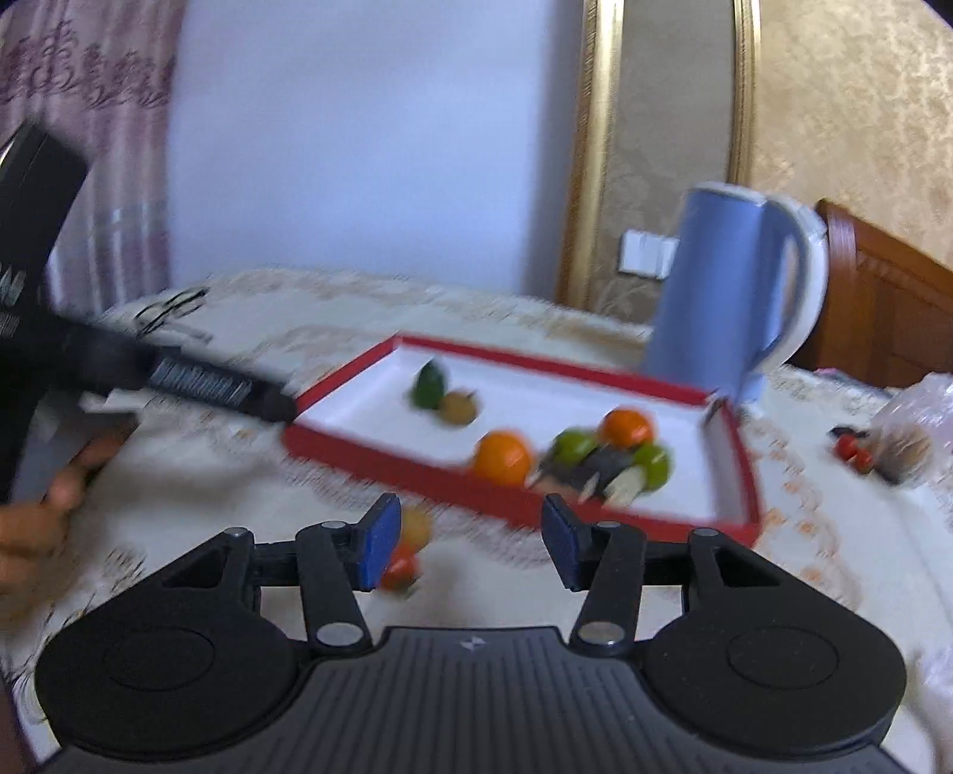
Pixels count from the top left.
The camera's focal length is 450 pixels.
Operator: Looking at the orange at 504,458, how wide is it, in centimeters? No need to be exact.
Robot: About 3 cm
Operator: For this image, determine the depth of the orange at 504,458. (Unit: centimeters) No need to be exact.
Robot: About 25 cm
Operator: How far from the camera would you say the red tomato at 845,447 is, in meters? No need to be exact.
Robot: About 0.34 m
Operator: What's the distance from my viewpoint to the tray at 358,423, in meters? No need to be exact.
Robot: About 0.34 m
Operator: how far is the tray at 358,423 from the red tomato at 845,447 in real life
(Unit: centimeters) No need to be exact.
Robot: About 47 cm
